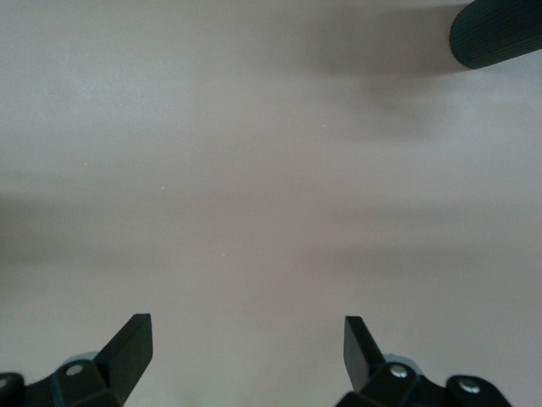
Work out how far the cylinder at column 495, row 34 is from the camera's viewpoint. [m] 0.400 m, roughly.
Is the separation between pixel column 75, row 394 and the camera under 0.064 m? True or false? False
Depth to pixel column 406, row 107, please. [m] 0.520 m from the camera.
